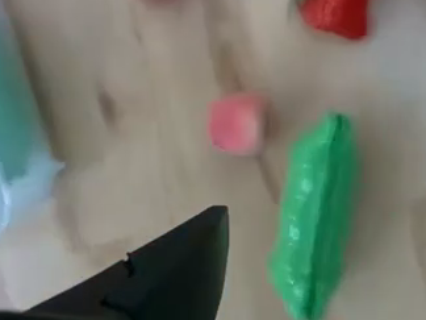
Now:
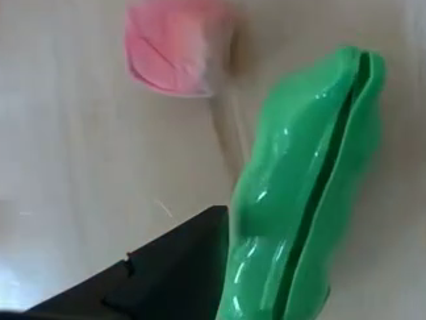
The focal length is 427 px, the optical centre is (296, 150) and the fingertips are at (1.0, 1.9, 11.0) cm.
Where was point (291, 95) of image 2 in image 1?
[306, 144]
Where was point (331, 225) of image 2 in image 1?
[342, 217]
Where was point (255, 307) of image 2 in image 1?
[301, 272]
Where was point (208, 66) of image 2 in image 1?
[257, 135]
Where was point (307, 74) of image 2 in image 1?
[311, 132]
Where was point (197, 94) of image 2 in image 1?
[252, 152]
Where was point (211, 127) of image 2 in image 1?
[258, 172]
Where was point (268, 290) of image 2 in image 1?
[307, 261]
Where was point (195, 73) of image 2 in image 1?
[250, 140]
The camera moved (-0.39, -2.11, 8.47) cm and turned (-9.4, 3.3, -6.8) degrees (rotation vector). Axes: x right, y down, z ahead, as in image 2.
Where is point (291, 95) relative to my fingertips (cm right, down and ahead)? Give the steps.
In image 1: (306, 144)
Lens distortion: small
Corrected for the turn = (306, 144) rotated by (9.4, -3.3, 6.8) degrees = (286, 73)
Disparity in y = 73 - 95 = -22 px
Pixels from centre = 73 - 150 = -77 px
Depth = (focal length * move down - pixels from centre * move ahead) / disparity = (427 * (-2.11) - (-77) * 8.47) / (-22) = (-900.97 - (-652.19)) / (-22) = -248.78 / (-22) = 11.3 cm
Right of the camera = (x - centre x) * depth / focal length = (291 - 296) * 11.3 / 427 = -0.1 cm
Down from the camera = (y - centre y) * depth / focal length = (95 - 150) * 11.3 / 427 = -1.5 cm
Offset = (right, down, depth) - fingertips = (-0.1, -1.5, 11.3) - (1.0, 1.9, 11.0) = (-1.1, -3.4, 0.3) cm
Between the fingers? no
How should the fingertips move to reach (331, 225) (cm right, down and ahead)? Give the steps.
In image 1: (342, 217)
Lens distortion: small
Corrected for the turn = (342, 217) rotated by (9.4, -3.3, 6.8) degrees = (313, 150)
Disparity in y = 150 - 225 = -75 px
Pixels from centre = 150 - 150 = 0 px
Depth = (focal length * move down - pixels from centre * move ahead) / disparity = (427 * (-2.11) - 0 * 8.47) / (-75) = (-900.97 - 0) / (-75) = -900.97 / (-75) = 12.0 cm
Right of the camera = (x - centre x) * depth / focal length = (331 - 296) * 12.0 / 427 = 1.0 cm
Down from the camera = (y - centre y) * depth / focal length = (225 - 150) * 12.0 / 427 = 2.1 cm
Offset = (right, down, depth) - fingertips = (1.0, 2.1, 12.0) - (1.0, 1.9, 11.0) = (0.0, 0.2, 1.0) cm
Between the fingers? maybe
